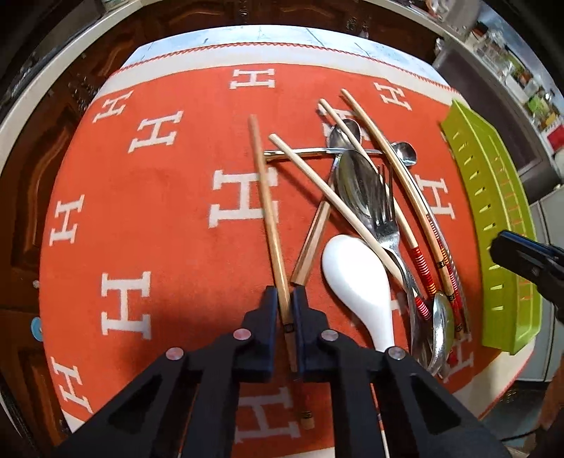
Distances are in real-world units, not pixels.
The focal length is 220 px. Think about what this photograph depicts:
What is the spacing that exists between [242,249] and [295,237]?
35 mm

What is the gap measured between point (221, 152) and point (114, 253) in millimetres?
112

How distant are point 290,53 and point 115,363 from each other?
14.96 inches

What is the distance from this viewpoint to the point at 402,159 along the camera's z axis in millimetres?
165

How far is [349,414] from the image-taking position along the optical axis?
4.1cm

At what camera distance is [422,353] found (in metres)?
0.119

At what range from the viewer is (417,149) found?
0.181 meters

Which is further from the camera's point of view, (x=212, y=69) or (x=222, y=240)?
(x=212, y=69)

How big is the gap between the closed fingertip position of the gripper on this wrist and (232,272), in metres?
0.033

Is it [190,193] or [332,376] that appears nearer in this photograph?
[332,376]

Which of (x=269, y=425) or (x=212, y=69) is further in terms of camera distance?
(x=212, y=69)

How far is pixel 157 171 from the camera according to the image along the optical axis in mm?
145

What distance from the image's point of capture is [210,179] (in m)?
0.147

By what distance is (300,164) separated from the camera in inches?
5.40

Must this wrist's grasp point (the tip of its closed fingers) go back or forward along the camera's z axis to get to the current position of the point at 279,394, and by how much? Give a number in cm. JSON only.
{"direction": "back", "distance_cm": 1.9}

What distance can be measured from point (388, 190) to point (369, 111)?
11.0 cm

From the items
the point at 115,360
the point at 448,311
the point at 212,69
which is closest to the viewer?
the point at 115,360

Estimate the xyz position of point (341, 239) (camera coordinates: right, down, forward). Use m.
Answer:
(0.040, 0.000, 0.138)

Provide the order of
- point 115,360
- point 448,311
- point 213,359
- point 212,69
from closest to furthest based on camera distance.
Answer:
point 213,359 < point 115,360 < point 448,311 < point 212,69

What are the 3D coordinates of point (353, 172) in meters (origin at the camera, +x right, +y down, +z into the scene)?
(0.050, -0.045, 0.137)

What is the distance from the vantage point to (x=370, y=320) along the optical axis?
0.117 meters

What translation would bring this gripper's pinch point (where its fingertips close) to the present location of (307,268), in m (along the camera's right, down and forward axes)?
(0.017, -0.017, 0.001)

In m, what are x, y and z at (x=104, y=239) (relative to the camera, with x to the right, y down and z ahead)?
(-0.135, 0.000, 0.126)

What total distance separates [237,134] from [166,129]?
0.222 feet

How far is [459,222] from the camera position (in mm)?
163

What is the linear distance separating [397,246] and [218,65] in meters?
0.271

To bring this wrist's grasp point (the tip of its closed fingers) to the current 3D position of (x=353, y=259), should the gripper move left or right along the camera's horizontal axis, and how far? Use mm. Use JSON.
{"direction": "right", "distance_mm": 45}
